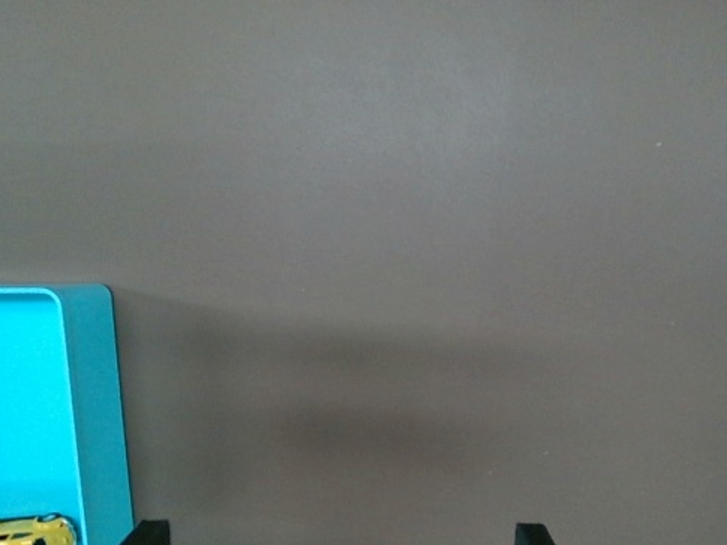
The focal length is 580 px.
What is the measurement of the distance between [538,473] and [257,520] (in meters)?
0.287

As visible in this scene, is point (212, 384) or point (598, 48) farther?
point (212, 384)

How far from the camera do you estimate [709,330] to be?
0.531 m

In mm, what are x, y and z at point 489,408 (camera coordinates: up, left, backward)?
(-131, -122, -550)

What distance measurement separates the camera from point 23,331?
0.562 meters

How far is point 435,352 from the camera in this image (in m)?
0.547

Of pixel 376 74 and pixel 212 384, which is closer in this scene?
pixel 376 74

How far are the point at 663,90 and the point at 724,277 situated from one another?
180 mm

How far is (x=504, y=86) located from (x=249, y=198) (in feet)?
0.812

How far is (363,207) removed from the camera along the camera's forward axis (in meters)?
0.535

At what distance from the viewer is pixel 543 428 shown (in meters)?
0.550

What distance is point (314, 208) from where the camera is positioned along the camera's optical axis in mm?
537

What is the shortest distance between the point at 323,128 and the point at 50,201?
0.859 ft

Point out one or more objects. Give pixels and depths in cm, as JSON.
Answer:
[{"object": "cyan bin", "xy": [99, 396], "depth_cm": 51.3}, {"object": "yellow beetle car", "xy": [18, 544], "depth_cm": 54.5}]

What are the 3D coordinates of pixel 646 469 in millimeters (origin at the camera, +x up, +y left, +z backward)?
(-194, -279, -549)

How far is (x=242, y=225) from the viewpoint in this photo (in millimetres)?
542

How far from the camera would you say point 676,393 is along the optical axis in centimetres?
53.9
